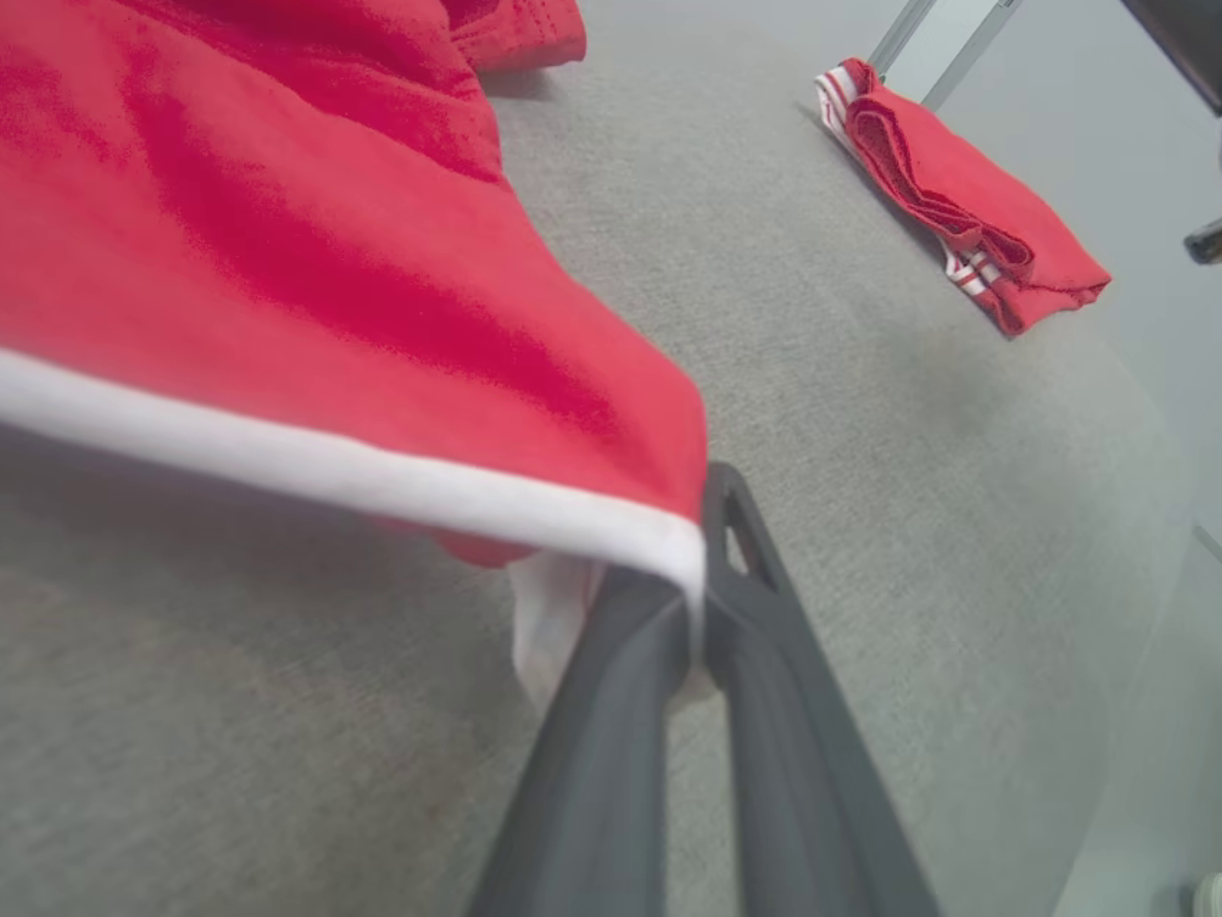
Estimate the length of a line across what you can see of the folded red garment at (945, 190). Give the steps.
True size ≈ 18.1 cm
Endpoints: (826, 71), (1066, 311)
Apparent size = √((1066 − 826)² + (311 − 71)²) = 339 px
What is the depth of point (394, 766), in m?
0.12
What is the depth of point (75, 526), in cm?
10.9
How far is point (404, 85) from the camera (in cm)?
17.8
